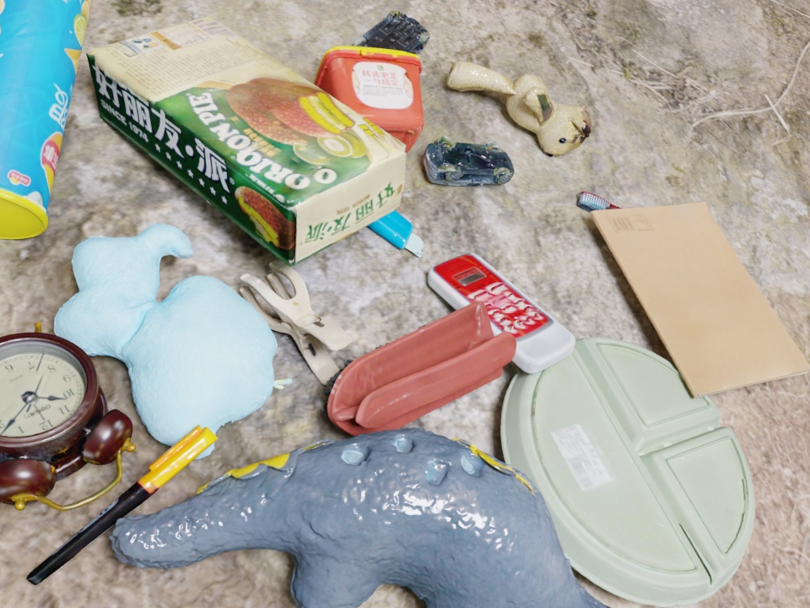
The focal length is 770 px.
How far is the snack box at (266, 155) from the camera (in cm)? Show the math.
Edge pixels: (111, 44), (367, 226)
True size across the view ≈ 24.3 cm
Apparent size = √((367 − 111)² + (226 − 44)²) = 314 px
Depth = focal length × true size / apparent size = 770 × 24.3 / 314 = 59.6 cm
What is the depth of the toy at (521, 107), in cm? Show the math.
Edge pixels: (458, 61), (581, 143)
True size across the view ≈ 15.1 cm
Apparent size = √((581 − 458)² + (143 − 61)²) = 148 px
Depth = focal length × true size / apparent size = 770 × 15.1 / 148 = 78.6 cm
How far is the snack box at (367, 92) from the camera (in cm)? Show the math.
Edge pixels: (324, 55), (423, 127)
True size across the view ≈ 11.0 cm
Apparent size = √((423 − 324)² + (127 − 55)²) = 122 px
Depth = focal length × true size / apparent size = 770 × 11.0 / 122 = 69.4 cm
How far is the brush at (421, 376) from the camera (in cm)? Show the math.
Edge pixels: (331, 421), (508, 334)
True size across the view ≈ 14.3 cm
Apparent size = √((508 − 331)² + (421 − 334)²) = 197 px
Depth = focal length × true size / apparent size = 770 × 14.3 / 197 = 55.9 cm
